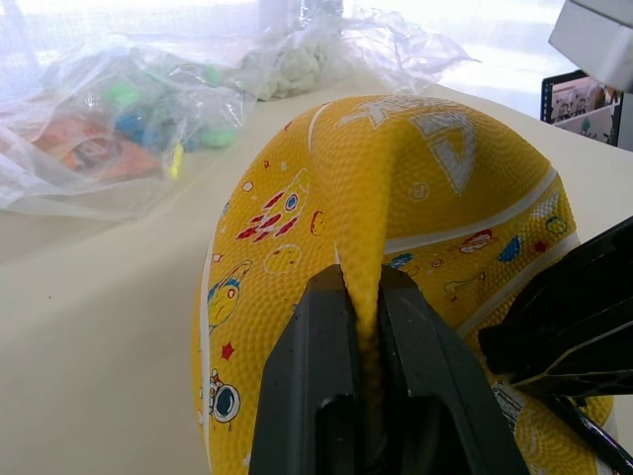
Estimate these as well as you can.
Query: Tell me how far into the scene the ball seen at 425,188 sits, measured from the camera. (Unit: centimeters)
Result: 10.5
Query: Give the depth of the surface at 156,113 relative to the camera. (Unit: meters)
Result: 0.367
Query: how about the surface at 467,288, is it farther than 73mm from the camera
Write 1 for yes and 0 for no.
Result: 1
